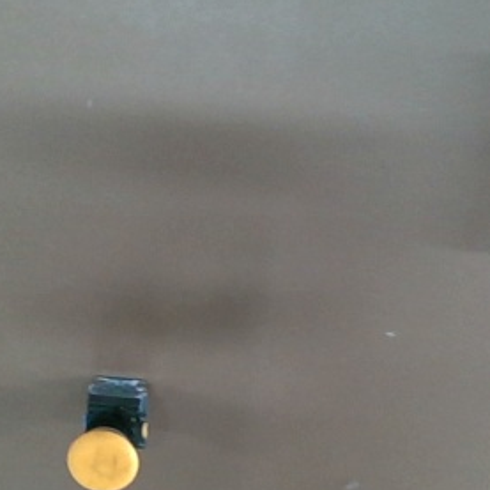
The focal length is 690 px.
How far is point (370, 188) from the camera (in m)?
0.403
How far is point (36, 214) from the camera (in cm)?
41.0
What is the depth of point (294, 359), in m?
0.441
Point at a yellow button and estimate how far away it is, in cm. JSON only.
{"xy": [101, 459], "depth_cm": 37.6}
